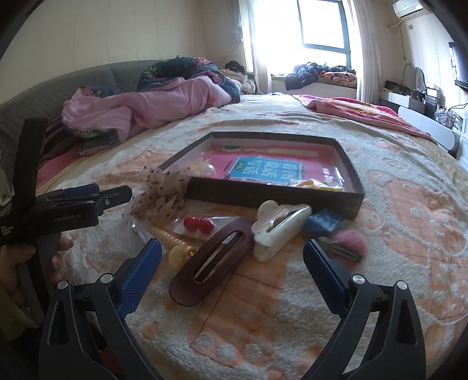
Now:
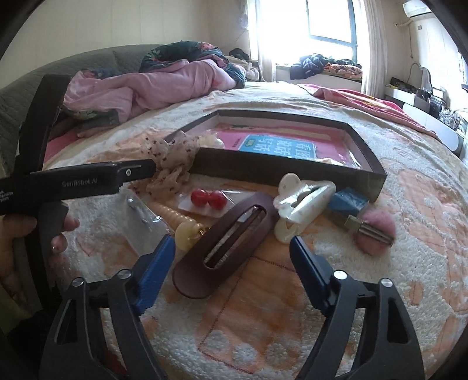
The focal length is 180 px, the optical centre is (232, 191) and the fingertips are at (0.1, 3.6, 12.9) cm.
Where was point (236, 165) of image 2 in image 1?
[224, 192]
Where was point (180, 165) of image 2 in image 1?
[175, 193]
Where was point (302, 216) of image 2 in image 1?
[274, 241]
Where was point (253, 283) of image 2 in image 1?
[235, 295]
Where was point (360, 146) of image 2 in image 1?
[345, 163]
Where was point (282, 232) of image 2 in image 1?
[259, 252]
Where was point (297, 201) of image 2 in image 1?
[272, 226]
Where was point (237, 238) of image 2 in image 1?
[222, 256]
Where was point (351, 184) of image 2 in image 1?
[329, 204]
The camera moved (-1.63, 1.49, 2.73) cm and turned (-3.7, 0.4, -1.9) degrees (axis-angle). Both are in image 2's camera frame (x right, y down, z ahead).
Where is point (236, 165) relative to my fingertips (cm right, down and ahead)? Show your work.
In image 1: (224, 192)
Lens distortion: small
Without the rotation = (224, 192) rotated by (3.7, -0.4, 1.9) degrees = (223, 180)
Disparity in y = 180 - 165 = 15 px
Pixels from centre = 180 - 191 = -11 px
Depth = (focal length × move down - pixels from centre × move ahead) / disparity = (180 × 1.49 - (-11) × 2.73) / 15 = (268.2 - (-30.03)) / 15 = 298.23 / 15 = 19.9 cm
Right of the camera = (x - centre x) × depth / focal length = (236 - 232) × 19.9 / 180 = 0.4 cm
Down from the camera = (y - centre y) × depth / focal length = (165 - 191) × 19.9 / 180 = -2.9 cm
From the fingertips = (right, down, depth) - fingertips = (0.4, -2.9, 19.9) - (0.1, 3.6, 12.9) = (0.3, -6.5, 7.0) cm
Between the fingers? no
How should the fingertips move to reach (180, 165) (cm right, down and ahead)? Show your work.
In image 1: (175, 193)
Lens distortion: too large to triangulate
Estimated depth ≈ 18.8 cm
Right of the camera ≈ -5.6 cm
Down from the camera ≈ -2.9 cm
From the fingertips = (right, down, depth) - fingertips = (-5.6, -2.9, 18.8) - (0.1, 3.6, 12.9) = (-5.7, -6.5, 5.9) cm
Between the fingers? no
